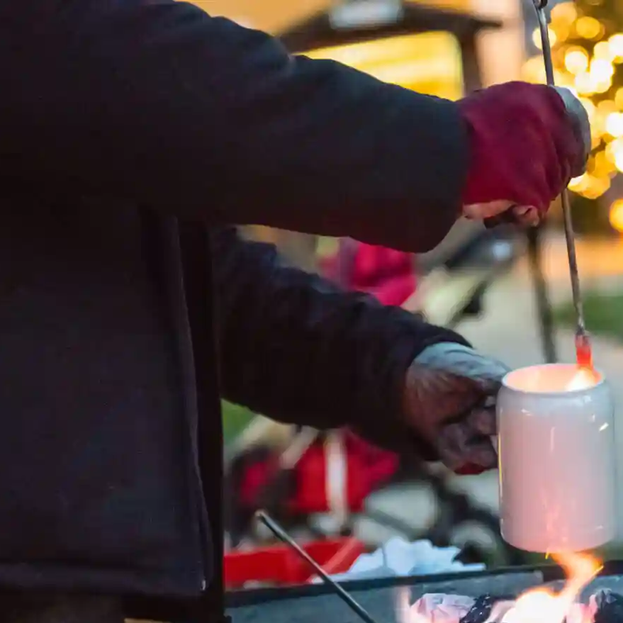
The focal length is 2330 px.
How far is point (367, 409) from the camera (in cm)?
226.0
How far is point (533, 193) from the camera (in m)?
1.86
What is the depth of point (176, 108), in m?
1.77
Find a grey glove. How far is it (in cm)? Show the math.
Location: (454, 404)
Edge pixels: (441, 343), (470, 473)
Size in the image = sqrt((470 - 441)^2 + (473 - 343)^2) = 133 px
True size: about 12.7 cm
Depth = focal length * true size / size in the image = 2330 * 12.7 / 133 = 222.5 cm
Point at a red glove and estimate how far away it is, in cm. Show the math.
Location: (521, 149)
Edge pixels: (490, 217), (549, 87)
Size in the image = sqrt((549 - 490)^2 + (217 - 87)^2) = 143 px
True size: about 11.3 cm
Depth = focal length * true size / size in the image = 2330 * 11.3 / 143 = 184.1 cm
